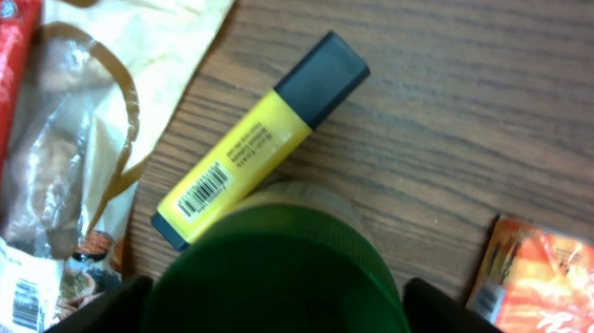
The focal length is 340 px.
Would shoving the packet at [546, 293] leftward bring it closer to the middle of the picture? Yes
Looking from the camera, on which side of the green-lidded jar would you find the packet at [546, 293], right or left? Right
If this photo were converted to a disparity image with closer points shown lighter, which would be lighter, the packet at [546, 293] or the green-lidded jar? The green-lidded jar
